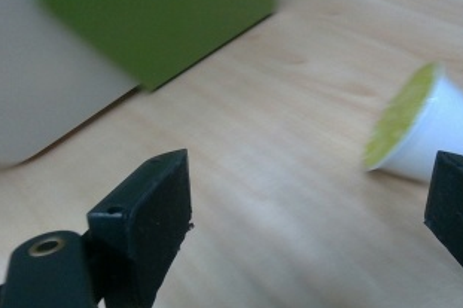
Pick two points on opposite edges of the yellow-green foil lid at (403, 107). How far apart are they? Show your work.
True span ≈ 5.3 cm
Endpoints: (368, 168), (430, 63)
Apparent span = √((430 − 368)² + (168 − 63)²) = 122 px
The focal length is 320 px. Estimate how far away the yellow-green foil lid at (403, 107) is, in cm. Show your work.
Distance from the camera = focal length × true span / apparent span = 320 × 5.3 / 122 = 13.9 cm
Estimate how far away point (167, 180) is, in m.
0.080
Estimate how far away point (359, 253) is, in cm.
13.3
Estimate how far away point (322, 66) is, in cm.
21.1
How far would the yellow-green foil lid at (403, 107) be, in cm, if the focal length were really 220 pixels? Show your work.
Distance from the camera = focal length × true span / apparent span = 220 × 5.3 / 122 = 9.6 cm
